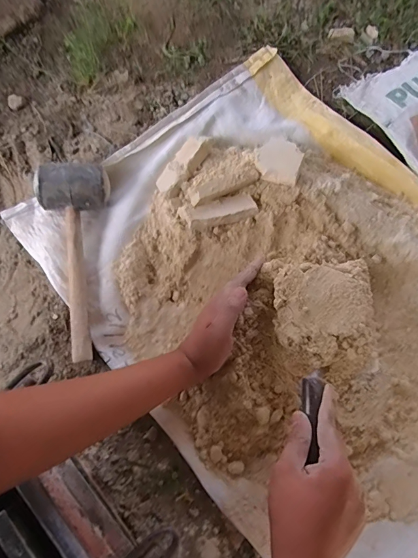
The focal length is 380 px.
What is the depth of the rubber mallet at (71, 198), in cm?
54.4
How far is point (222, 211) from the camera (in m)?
0.536
